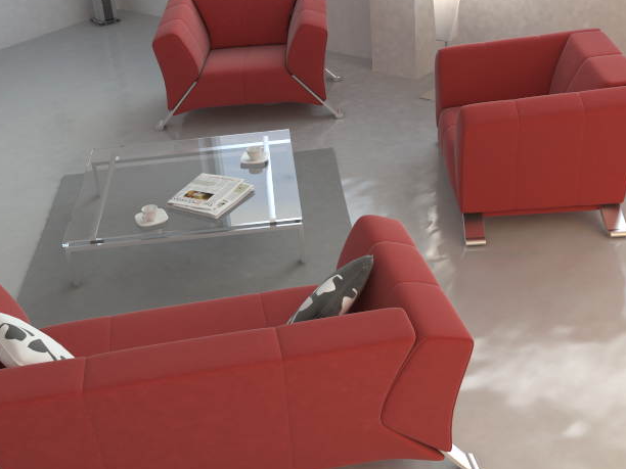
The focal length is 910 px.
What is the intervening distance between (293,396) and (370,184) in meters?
2.58

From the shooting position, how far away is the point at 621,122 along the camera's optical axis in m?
4.31

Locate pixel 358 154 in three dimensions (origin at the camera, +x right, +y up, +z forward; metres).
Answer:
(0.28, 0.50, 5.61)

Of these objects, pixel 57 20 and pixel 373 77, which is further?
pixel 57 20

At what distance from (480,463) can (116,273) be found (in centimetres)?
214

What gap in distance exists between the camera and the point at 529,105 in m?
4.35

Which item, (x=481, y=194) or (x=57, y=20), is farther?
(x=57, y=20)

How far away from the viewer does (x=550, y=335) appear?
12.9ft

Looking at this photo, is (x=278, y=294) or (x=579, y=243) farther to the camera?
(x=579, y=243)

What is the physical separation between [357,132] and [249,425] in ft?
10.9

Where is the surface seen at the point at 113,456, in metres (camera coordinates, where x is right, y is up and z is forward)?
(-0.63, -0.69, 2.86)

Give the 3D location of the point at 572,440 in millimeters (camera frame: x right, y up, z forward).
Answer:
(950, -755, 3377)

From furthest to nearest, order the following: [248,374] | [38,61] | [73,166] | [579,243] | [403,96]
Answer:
[38,61] → [403,96] → [73,166] → [579,243] → [248,374]

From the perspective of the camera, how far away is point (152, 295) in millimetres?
4395

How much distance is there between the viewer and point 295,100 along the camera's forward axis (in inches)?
237

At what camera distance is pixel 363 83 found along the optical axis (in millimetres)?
6659

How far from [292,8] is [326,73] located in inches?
26.4

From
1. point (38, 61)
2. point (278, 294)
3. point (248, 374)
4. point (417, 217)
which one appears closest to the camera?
point (248, 374)

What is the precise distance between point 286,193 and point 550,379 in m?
1.63

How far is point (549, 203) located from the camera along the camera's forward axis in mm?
4576

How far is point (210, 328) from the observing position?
347 centimetres

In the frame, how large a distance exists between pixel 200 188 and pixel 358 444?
1987 millimetres

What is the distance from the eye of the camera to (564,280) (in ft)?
14.0
